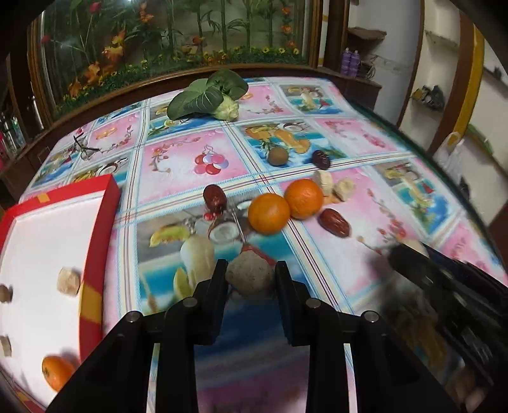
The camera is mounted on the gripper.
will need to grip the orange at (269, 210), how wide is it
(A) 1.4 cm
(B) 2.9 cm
B
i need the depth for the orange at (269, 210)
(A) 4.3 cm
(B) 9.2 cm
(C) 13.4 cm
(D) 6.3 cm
C
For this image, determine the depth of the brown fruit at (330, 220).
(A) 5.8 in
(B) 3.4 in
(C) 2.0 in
A
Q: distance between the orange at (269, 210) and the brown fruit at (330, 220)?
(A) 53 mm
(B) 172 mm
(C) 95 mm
A
